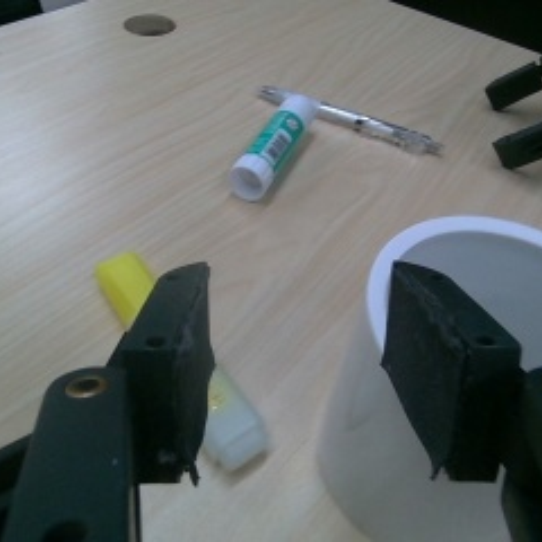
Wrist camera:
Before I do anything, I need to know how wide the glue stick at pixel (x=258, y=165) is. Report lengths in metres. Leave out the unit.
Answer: 0.023
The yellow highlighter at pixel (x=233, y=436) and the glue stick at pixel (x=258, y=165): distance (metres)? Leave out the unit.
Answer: 0.164
